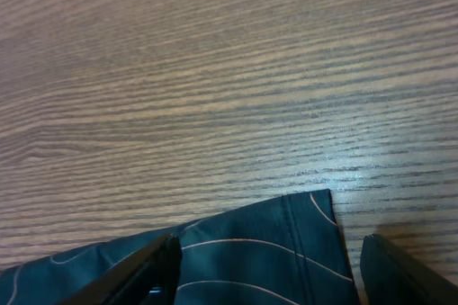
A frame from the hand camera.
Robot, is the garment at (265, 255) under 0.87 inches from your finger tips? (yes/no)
no
